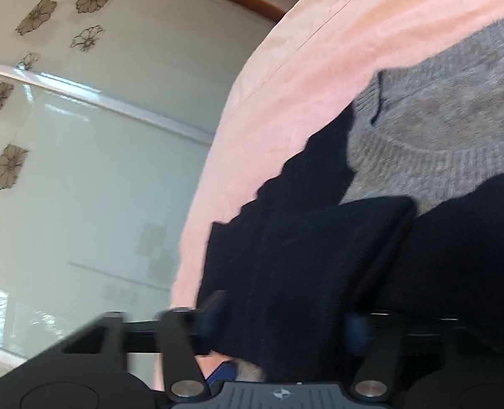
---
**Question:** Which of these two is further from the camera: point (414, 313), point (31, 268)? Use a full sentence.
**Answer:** As for point (414, 313) and point (31, 268), the farther away is point (31, 268).

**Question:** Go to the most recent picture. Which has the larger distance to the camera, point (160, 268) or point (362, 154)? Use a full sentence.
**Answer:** Comparing point (160, 268) with point (362, 154), the object at greater depth is point (160, 268).

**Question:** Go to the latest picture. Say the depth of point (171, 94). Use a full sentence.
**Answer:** The scene depth at point (171, 94) is 37.5 in.

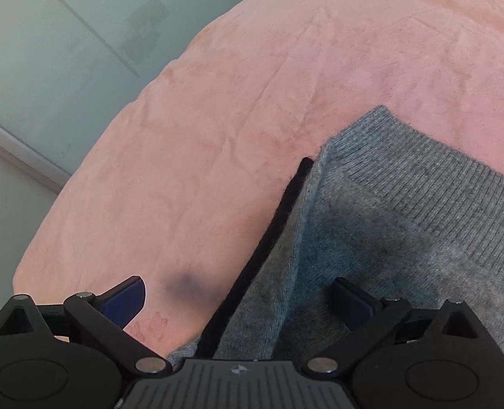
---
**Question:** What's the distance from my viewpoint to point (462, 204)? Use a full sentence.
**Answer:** From the lens, point (462, 204) is about 5.5 in away.

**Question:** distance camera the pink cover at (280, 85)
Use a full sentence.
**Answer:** The range from the camera to the pink cover at (280, 85) is 10.7 in.

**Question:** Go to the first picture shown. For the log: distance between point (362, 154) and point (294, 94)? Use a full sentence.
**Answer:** The distance of point (362, 154) from point (294, 94) is about 6.4 in.

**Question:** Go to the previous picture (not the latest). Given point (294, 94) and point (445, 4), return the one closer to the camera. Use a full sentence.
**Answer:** For point (294, 94) versus point (445, 4), closer to the camera is point (445, 4).

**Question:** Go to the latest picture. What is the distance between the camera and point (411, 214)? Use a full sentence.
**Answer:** The estimated depth of point (411, 214) from the camera is 6.0 in.

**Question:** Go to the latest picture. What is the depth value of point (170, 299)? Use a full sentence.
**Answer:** Point (170, 299) lies at roughly 8.7 in from the camera.

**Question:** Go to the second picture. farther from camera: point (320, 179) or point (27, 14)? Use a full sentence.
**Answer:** Between point (320, 179) and point (27, 14), the object deeper in the scene is point (27, 14).

